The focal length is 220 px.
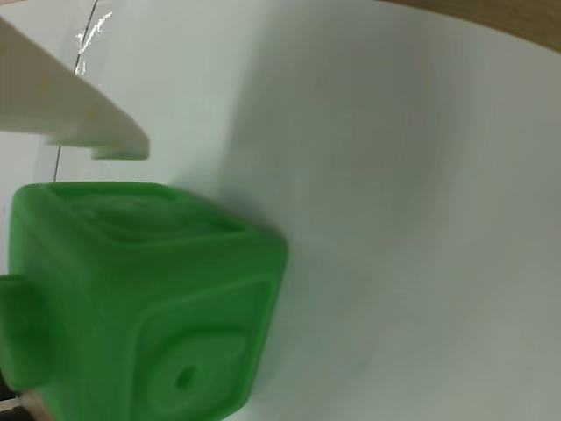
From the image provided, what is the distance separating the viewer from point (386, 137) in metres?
0.090

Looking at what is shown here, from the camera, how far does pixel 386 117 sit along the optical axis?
3.50 inches

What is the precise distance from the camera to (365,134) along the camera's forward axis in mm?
92

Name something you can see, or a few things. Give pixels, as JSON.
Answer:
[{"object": "white paper", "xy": [394, 219]}]

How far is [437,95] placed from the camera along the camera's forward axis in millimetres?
82
